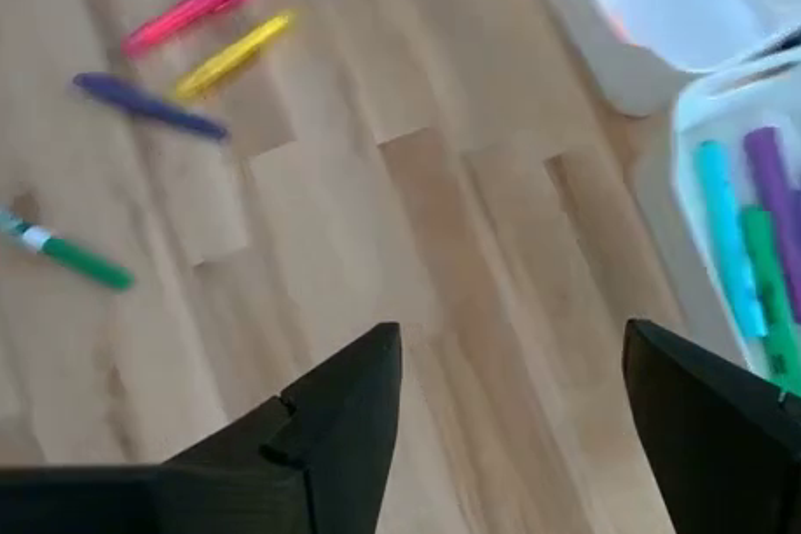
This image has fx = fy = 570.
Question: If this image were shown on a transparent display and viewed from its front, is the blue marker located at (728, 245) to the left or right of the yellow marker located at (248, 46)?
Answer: right

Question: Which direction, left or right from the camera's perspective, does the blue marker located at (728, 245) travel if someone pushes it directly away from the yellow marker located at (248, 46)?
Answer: right

